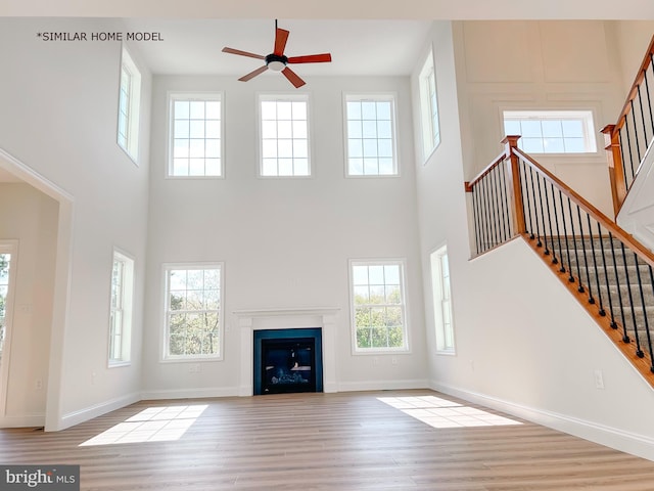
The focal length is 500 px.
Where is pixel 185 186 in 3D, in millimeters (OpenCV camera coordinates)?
(-2403, -998, 8445)

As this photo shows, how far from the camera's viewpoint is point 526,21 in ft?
23.2

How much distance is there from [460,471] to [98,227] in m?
5.01

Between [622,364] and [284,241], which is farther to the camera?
[284,241]

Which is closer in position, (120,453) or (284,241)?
(120,453)

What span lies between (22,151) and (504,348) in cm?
499

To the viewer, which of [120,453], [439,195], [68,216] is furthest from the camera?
[439,195]

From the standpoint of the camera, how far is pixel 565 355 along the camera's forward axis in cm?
414

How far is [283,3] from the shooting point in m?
2.93

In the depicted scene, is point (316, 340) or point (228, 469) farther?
point (316, 340)

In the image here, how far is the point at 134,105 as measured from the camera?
7844mm

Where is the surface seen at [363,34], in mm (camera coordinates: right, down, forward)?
(567, -3298, 7773)

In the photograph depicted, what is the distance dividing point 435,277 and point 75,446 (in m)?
5.43

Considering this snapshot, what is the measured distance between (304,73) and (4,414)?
6.72m

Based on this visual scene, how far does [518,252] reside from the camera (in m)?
4.86

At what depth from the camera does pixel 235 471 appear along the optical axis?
3.25 m

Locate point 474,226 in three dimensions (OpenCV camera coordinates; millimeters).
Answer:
(1839, -235, 6195)

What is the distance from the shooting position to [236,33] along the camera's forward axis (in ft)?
24.8

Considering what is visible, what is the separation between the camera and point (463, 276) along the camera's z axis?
6.41m

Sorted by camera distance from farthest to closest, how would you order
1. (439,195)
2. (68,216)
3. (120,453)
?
(439,195) → (68,216) → (120,453)

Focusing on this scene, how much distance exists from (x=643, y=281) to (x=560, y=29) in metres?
4.26

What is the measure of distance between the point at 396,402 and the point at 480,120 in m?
3.91

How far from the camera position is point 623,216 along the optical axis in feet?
17.4
